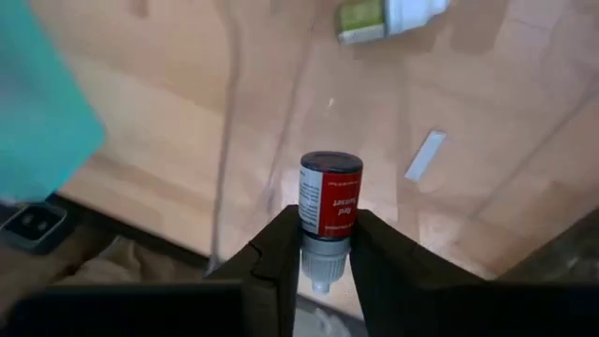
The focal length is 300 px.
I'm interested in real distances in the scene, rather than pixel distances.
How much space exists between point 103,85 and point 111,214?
0.565ft

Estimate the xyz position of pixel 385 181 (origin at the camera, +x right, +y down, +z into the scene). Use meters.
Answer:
(0.062, 0.011, 0.217)

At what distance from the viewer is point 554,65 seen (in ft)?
0.486

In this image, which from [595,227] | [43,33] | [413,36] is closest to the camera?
[413,36]

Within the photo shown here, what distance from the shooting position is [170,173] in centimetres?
27.5

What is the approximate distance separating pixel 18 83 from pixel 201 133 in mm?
172

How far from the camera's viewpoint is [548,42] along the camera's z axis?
0.471 ft

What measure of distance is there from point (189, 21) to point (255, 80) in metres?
0.052

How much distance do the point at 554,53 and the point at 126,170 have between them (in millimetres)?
327

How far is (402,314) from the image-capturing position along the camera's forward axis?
2.48 inches

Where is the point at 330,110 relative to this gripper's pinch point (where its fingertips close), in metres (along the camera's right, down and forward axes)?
(0.011, -0.054, 0.087)

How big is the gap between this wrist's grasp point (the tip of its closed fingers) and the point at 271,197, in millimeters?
153

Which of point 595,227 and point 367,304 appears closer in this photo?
point 367,304

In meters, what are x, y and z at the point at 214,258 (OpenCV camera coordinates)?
(-0.093, 0.103, 0.337)

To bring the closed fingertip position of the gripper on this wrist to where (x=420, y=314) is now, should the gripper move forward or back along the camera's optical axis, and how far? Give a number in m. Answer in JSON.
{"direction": "back", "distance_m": 0.053}

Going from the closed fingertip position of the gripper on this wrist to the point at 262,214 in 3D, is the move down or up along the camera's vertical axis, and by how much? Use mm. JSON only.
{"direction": "down", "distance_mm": 26}

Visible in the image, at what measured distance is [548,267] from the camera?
0.203 metres

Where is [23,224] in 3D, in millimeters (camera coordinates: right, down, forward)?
(-302, 64, 332)

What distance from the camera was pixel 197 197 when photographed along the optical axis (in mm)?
285

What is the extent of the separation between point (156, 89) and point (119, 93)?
0.037 meters

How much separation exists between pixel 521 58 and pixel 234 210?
23.5cm

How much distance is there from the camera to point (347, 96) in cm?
18.7

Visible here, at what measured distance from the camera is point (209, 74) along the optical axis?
8.01 inches

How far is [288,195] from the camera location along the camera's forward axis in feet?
0.821

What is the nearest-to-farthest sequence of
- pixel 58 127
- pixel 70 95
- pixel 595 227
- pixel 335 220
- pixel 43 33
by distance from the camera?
pixel 335 220
pixel 595 227
pixel 43 33
pixel 70 95
pixel 58 127

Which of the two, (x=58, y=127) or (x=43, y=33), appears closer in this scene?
(x=43, y=33)

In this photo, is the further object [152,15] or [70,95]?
[70,95]
